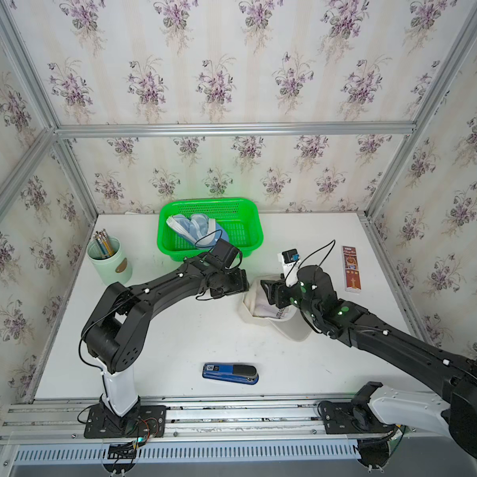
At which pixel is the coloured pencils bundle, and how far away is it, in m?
(104, 245), 0.922 m
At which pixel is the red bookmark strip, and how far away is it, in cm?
(351, 276), 102.2 cm
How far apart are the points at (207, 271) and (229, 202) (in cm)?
54.4
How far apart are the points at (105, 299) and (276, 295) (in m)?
0.406
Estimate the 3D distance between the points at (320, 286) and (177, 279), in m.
0.294
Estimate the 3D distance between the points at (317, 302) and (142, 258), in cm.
68.1
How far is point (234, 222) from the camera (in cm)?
118.7
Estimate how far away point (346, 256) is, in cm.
107.6
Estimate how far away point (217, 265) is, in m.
0.717
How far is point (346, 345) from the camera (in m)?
0.595
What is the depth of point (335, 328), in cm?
58.9
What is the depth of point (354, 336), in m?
0.556
